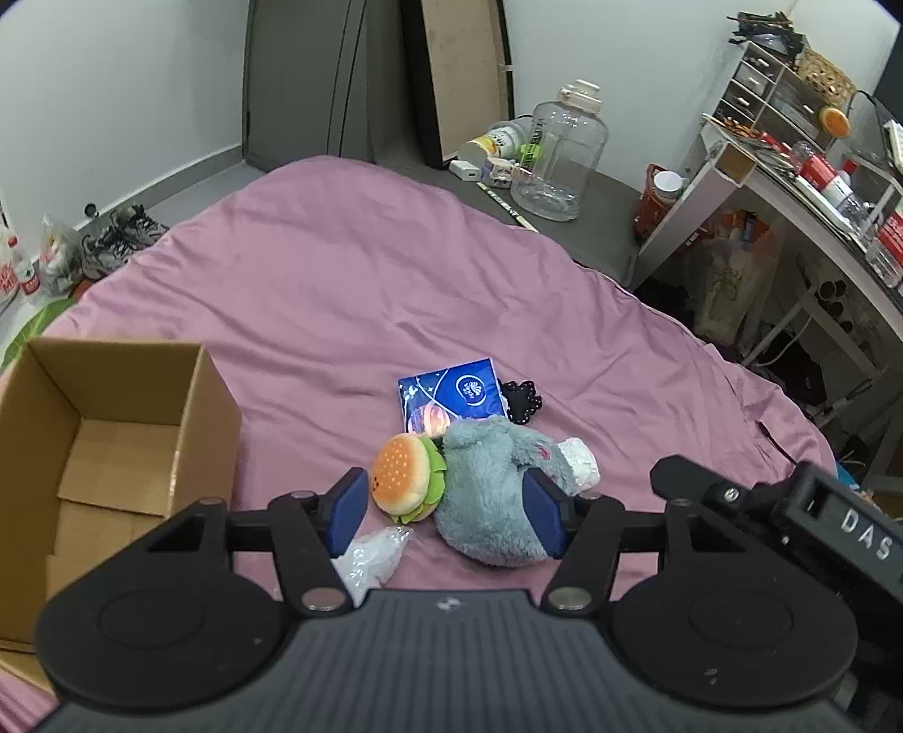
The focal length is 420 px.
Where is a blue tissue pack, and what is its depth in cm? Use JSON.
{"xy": [452, 392], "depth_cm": 30.7}
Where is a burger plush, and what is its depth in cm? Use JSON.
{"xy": [404, 480], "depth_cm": 25.4}
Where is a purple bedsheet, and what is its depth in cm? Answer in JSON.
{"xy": [339, 271], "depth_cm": 39.6}
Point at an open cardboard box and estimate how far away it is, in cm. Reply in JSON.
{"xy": [215, 406], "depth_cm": 21.8}
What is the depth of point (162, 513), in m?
0.224
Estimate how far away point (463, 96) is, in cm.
67.0
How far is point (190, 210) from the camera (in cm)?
114.3
